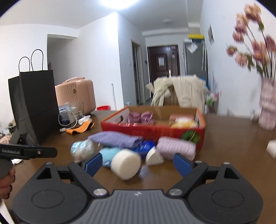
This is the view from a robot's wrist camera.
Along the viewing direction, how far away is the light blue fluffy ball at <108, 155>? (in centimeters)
29.6
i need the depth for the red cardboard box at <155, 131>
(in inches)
14.1
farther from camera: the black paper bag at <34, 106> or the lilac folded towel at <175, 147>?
black paper bag
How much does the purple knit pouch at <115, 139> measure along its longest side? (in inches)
5.8
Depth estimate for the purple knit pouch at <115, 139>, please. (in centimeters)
32.0
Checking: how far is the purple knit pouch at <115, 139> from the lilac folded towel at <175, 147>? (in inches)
5.9
